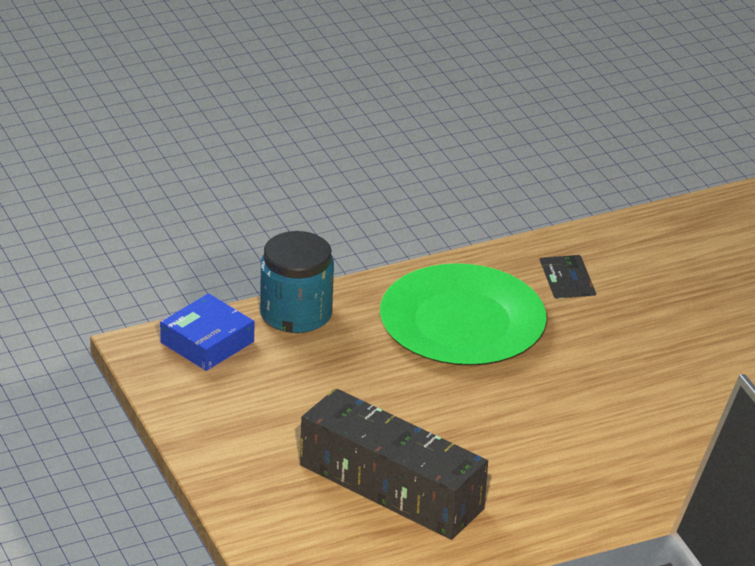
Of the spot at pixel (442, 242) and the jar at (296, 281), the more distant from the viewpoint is the spot at pixel (442, 242).
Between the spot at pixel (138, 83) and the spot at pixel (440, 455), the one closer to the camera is the spot at pixel (440, 455).
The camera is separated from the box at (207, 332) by 3.19 m.
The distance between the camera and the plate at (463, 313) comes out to 3.29 m.
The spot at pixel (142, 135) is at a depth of 5.21 m.
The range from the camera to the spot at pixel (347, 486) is 3.02 m.
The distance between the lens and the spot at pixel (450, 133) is 5.26 m.
